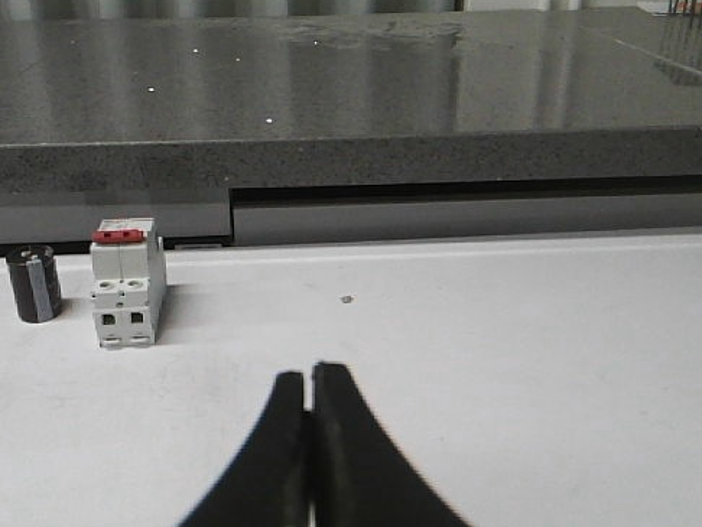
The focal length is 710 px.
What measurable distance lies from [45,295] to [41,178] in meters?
0.10

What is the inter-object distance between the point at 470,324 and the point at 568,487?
14.4cm

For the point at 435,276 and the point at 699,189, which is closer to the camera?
the point at 435,276

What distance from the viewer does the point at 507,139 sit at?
53.8 cm

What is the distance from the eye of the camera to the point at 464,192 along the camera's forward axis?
1.920 ft

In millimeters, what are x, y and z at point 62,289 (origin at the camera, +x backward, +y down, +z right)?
(-514, 19, -212)

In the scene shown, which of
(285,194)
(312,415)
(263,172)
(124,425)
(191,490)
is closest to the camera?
(312,415)

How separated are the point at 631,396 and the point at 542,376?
0.05m

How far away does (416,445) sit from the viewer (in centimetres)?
38.1

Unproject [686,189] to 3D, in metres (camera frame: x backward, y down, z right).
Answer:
(-0.598, -0.061, 0.272)

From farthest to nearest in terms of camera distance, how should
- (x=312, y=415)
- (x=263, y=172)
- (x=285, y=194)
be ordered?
(x=285, y=194), (x=263, y=172), (x=312, y=415)

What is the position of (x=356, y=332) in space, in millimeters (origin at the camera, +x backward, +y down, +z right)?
(-471, 45, 3)

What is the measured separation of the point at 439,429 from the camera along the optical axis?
1.285ft

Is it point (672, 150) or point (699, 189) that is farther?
point (699, 189)

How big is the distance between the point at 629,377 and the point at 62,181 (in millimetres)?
410

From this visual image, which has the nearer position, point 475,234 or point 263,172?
point 263,172

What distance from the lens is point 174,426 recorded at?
39.0cm

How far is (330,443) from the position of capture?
0.09 metres

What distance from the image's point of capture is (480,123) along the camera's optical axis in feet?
1.83

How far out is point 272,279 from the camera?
1.746ft

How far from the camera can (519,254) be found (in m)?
0.57

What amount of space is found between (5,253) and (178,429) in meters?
0.27

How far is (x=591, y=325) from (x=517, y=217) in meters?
0.14
